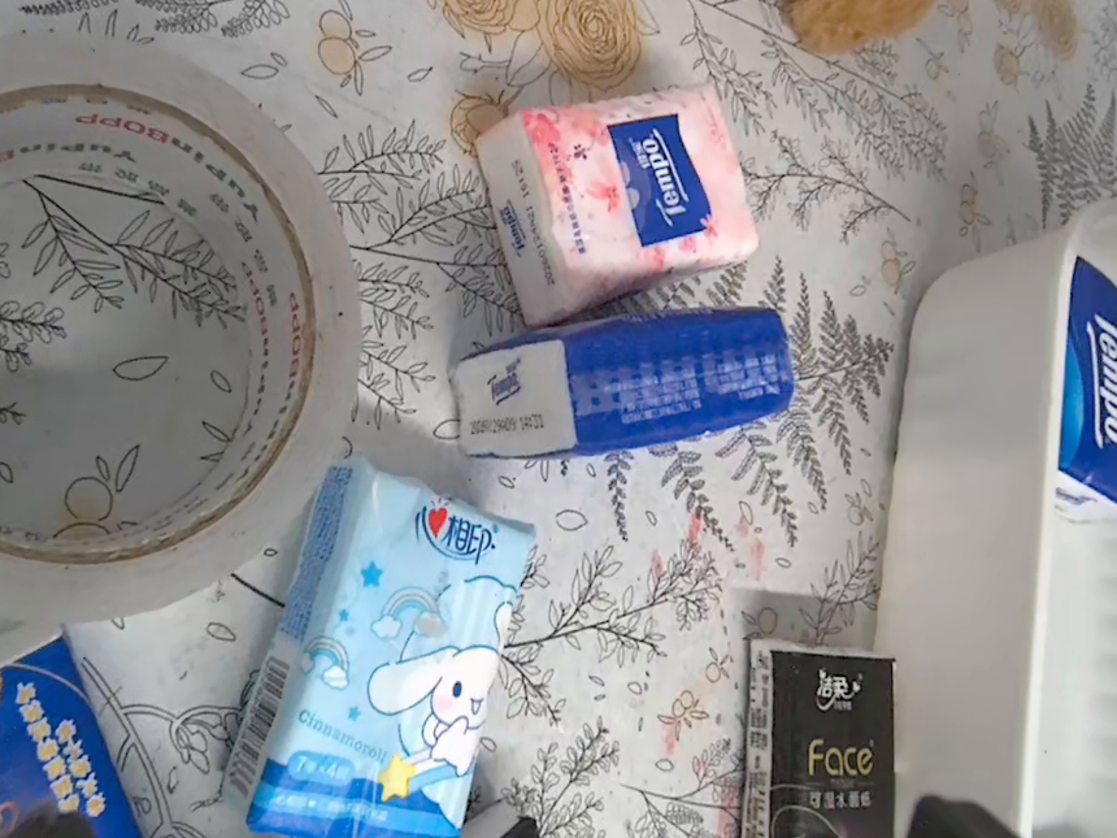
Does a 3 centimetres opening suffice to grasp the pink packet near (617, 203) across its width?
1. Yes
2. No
2. No
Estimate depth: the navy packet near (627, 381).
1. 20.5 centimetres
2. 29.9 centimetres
1. 20.5 centimetres
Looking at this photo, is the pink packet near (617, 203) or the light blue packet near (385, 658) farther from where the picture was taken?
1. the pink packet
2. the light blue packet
1. the pink packet
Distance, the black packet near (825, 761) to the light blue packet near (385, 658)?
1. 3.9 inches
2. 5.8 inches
2. 5.8 inches
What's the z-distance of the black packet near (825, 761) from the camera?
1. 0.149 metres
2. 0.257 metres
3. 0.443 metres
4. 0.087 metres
2. 0.257 metres
